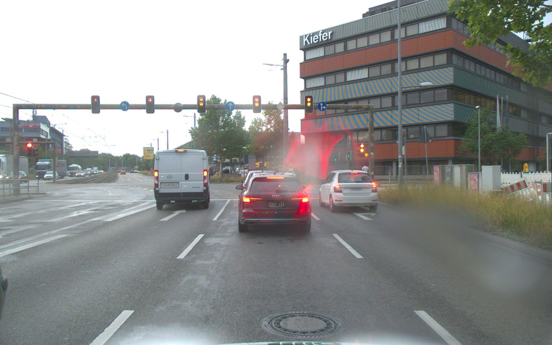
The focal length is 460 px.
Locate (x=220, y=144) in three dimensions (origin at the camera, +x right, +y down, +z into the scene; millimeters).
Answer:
(-7569, -3054, 58651)

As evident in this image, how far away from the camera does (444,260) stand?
781 cm

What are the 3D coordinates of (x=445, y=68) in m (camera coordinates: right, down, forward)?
(18.96, -11.13, 53.44)

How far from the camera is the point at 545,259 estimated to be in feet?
26.1

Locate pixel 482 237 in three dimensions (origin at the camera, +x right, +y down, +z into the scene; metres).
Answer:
(4.56, 1.46, 10.50)

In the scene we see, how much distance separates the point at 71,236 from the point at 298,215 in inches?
204

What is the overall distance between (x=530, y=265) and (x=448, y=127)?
162ft

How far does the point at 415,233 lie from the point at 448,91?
46621 millimetres

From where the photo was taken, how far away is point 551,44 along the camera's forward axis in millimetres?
9287

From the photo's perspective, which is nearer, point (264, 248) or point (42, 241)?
point (264, 248)

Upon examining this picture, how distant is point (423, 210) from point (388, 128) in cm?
4517

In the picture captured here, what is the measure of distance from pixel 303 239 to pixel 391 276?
12.4ft

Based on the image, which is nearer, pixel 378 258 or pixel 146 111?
pixel 378 258

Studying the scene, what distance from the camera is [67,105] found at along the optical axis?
93.3 ft

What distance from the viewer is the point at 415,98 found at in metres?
63.6

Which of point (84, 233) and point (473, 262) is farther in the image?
point (84, 233)

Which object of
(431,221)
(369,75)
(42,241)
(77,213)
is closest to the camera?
(42,241)

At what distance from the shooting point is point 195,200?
57.7ft

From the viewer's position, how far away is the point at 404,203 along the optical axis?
1756 cm

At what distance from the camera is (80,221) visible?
1327cm

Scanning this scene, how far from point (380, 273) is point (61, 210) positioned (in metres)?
14.5

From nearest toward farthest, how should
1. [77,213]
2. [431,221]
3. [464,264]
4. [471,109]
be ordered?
[464,264], [431,221], [77,213], [471,109]

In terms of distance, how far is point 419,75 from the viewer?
5559cm
